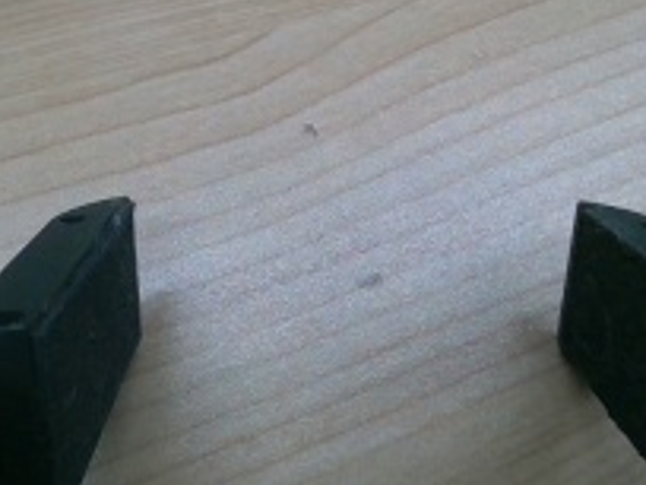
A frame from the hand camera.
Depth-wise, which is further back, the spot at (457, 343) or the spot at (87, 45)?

The spot at (87, 45), by depth.

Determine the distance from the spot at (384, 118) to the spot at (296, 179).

Around 2.1 cm, point to point.

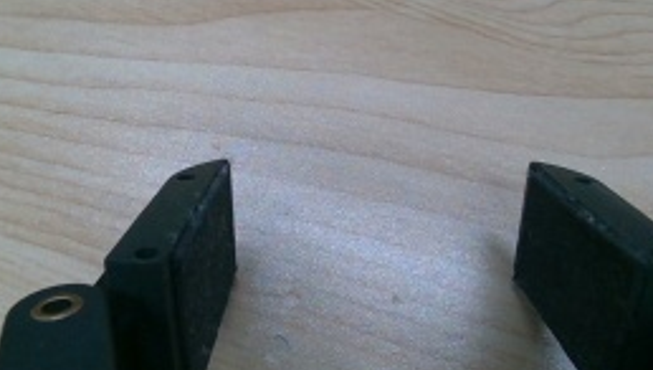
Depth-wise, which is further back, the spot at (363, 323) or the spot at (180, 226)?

The spot at (363, 323), by depth.

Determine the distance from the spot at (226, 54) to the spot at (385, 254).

Around 6.3 cm, point to point.

